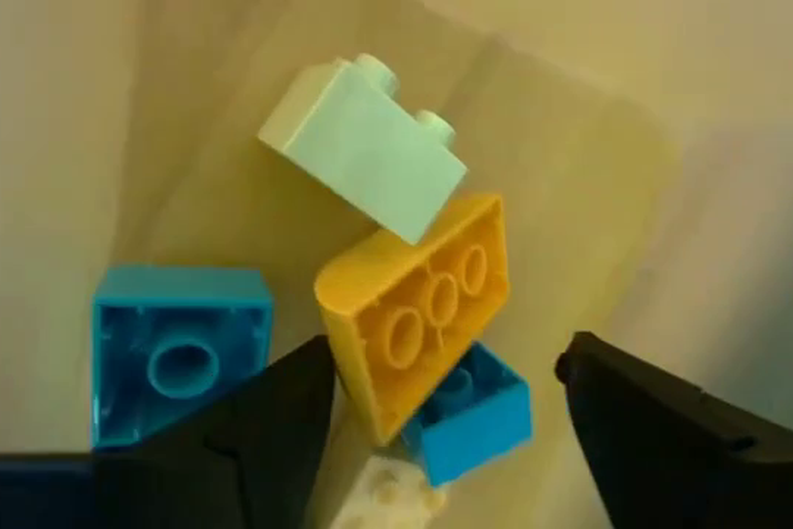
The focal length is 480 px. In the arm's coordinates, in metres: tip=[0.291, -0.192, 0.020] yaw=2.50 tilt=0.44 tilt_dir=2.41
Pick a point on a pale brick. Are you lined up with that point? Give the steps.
Pale brick: at (364, 147)
Where the gripper would land: (448, 352)
Offset right in the image ≈ -0.020 m
Offset up in the image ≈ 0.048 m
Image right, in the arm's axes = (cos(yaw), sin(yaw)) = (cos(2.50), sin(2.50)) = (-0.801, 0.598)
Image up, in the arm's axes = (-sin(yaw), cos(yaw)) = (-0.598, -0.801)
Move = offset right · image right + offset up · image up = -0.020 · (-0.801, 0.598) + 0.048 · (-0.598, -0.801) = (-0.013, -0.050) m
Goal = tip + move = (0.291, -0.192) + (-0.013, -0.050) = (0.278, -0.242) m
Length of the move = √((-0.013)² + (-0.050)²) = 0.052 m
Lined up (within 0.02 m)? 0.052 ≥ 0.02, so no
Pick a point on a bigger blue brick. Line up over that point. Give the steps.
Bigger blue brick: at (178, 353)
Where the gripper would land: (448, 352)
Offset right in the image ≈ -0.055 m
Offset up in the image ≈ 0.007 m
Image right, in the arm's axes = (cos(yaw), sin(yaw)) = (cos(2.50), sin(2.50)) = (-0.801, 0.598)
Image up, in the arm's axes = (-sin(yaw), cos(yaw)) = (-0.598, -0.801)
Move = offset right · image right + offset up · image up = -0.055 · (-0.801, 0.598) + 0.007 · (-0.598, -0.801) = (0.040, -0.038) m
Goal = tip + move = (0.291, -0.192) + (0.040, -0.038) = (0.331, -0.230) m
Length of the move = √(0.040² + (-0.038)²) = 0.055 m
Already lined up (within 0.02 m)? 0.055 ≥ 0.02, so no
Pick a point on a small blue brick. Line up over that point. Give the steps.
Small blue brick: at (467, 412)
Where the gripper would land: (448, 352)
Offset right in the image ≈ 0.004 m
Offset up in the image ≈ -0.016 m
Image right, in the arm's axes = (cos(yaw), sin(yaw)) = (cos(2.50), sin(2.50)) = (-0.801, 0.598)
Image up, in the arm's axes = (-sin(yaw), cos(yaw)) = (-0.598, -0.801)
Move = offset right · image right + offset up · image up = 0.004 · (-0.801, 0.598) + (-0.016) · (-0.598, -0.801) = (0.006, 0.015) m
Goal = tip + move = (0.291, -0.192) + (0.006, 0.015) = (0.297, -0.177) m
Length of the move = √(0.006² + 0.015²) = 0.016 m
Already lined up (within 0.02 m)? 0.016 < 0.02, so yes
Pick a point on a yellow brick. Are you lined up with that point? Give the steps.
Yellow brick: at (416, 318)
Where the gripper would land: (448, 352)
Offset right in the image ≈ -0.010 m
Offset up in the image ≈ 0.014 m
Image right, in the arm's axes = (cos(yaw), sin(yaw)) = (cos(2.50), sin(2.50)) = (-0.801, 0.598)
Image up, in the arm's axes = (-sin(yaw), cos(yaw)) = (-0.598, -0.801)
Move = offset right · image right + offset up · image up = -0.010 · (-0.801, 0.598) + 0.014 · (-0.598, -0.801) = (0.000, -0.017) m
Goal = tip + move = (0.291, -0.192) + (0.000, -0.017) = (0.291, -0.209) m
Length of the move = √(0.000² + (-0.017)²) = 0.017 m
Lined up (within 0.02 m)? 0.017 < 0.02, so yes
